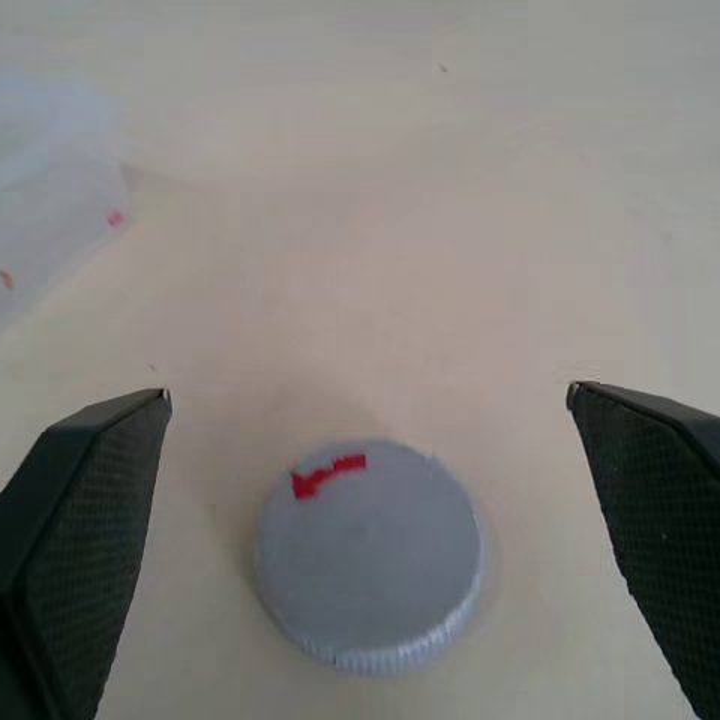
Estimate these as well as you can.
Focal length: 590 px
What would you say the width of the silver lid is (metres)? Digits only. 0.05
